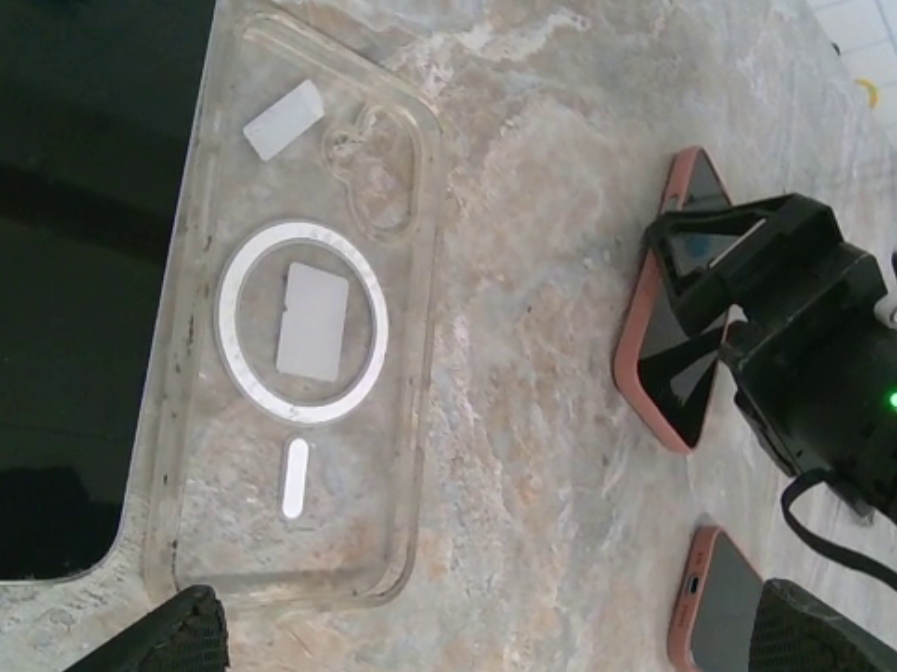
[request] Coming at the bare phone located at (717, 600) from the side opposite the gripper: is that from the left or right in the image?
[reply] right
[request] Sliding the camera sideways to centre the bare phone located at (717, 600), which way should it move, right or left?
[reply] right
